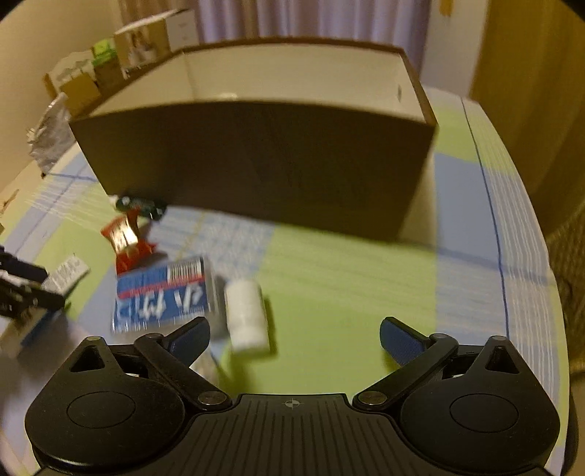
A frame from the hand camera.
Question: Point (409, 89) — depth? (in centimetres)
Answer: Approximately 21.9 centimetres.

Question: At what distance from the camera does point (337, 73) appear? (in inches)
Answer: 12.7 inches from the camera.

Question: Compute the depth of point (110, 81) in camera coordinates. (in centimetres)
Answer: That's 81.8 centimetres.

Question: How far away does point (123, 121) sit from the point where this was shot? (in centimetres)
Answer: About 18.3 centimetres from the camera.

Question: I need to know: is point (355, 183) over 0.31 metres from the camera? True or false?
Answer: False.

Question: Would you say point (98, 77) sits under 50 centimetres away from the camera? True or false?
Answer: False.

